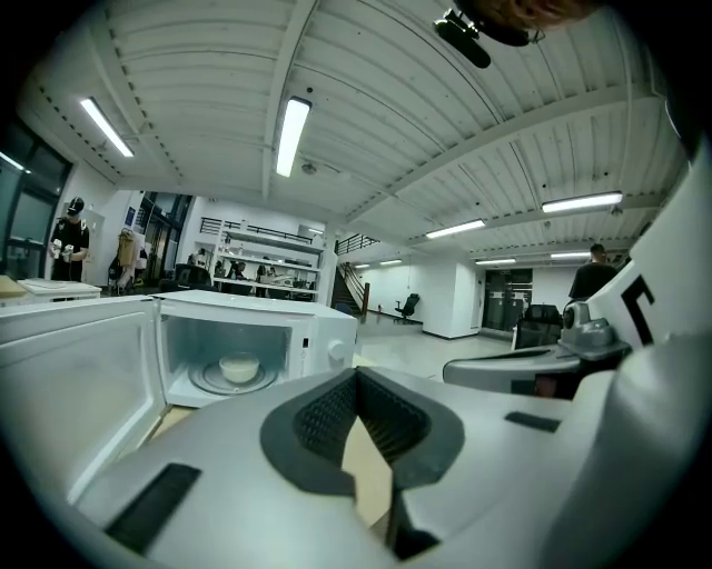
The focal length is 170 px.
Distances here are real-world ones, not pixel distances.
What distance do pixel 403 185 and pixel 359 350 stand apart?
9.765 ft

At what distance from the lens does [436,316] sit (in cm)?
482.9

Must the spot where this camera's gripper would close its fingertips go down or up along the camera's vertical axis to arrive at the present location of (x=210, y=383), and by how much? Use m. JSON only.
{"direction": "down", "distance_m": 0.190}

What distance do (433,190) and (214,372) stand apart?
3.322 meters

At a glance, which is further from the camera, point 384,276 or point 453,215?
point 384,276

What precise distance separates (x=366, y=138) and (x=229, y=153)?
207.2 centimetres

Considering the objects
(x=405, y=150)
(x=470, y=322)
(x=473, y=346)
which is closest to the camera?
(x=405, y=150)

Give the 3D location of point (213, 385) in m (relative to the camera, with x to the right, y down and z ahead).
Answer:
(-0.344, 0.243, 0.302)

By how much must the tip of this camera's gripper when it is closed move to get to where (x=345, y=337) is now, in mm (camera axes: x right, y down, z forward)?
(-28, 64, 262)

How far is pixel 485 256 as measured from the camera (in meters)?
4.485

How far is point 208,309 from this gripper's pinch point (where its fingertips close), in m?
0.331

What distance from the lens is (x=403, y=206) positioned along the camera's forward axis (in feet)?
10.341

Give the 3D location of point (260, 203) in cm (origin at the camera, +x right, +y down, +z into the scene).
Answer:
(-195.6, -171.8, 306.8)

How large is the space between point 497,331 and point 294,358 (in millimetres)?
6692

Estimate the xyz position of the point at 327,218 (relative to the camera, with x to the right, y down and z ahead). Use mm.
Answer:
(-621, -1572, 3744)

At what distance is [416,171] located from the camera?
81.37 inches

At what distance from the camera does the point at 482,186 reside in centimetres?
204.0

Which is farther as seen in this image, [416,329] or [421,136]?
[416,329]

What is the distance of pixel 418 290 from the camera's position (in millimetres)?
5370

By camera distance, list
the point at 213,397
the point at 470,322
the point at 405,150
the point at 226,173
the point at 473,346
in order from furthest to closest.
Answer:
the point at 470,322 → the point at 473,346 → the point at 226,173 → the point at 405,150 → the point at 213,397

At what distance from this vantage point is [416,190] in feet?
8.458

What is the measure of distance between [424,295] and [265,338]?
17.507 feet

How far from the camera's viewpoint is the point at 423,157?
1.836m

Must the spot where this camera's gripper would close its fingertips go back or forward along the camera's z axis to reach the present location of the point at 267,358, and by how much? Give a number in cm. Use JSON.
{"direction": "forward", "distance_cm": 40.1}

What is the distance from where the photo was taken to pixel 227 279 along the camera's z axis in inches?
98.78

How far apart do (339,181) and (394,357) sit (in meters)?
3.277

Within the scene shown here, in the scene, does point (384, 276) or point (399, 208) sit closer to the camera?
point (399, 208)
